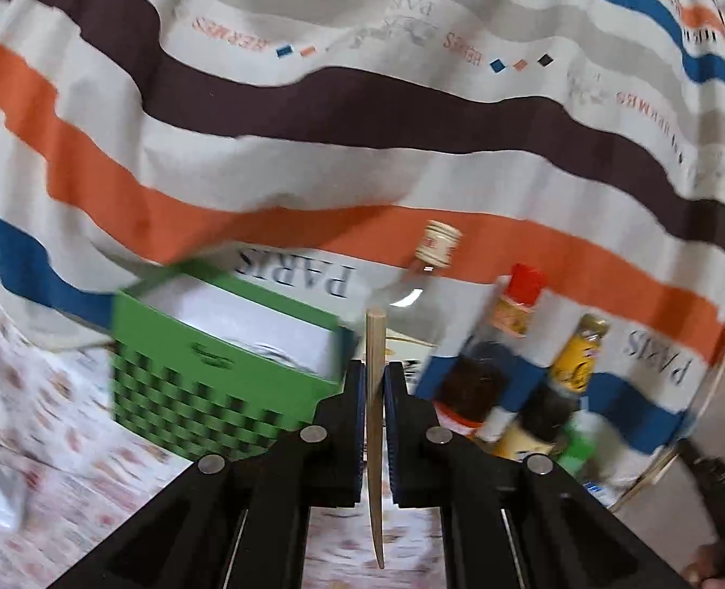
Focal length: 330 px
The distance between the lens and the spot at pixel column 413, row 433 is 8.2 centimetres.
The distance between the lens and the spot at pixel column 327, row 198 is 27.6 centimetres.
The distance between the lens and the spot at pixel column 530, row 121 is 24.8 centimetres.
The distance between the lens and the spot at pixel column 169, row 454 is 25.1 centimetres.
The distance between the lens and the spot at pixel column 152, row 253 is 25.5 centimetres.
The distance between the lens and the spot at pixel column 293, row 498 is 5.8 centimetres.
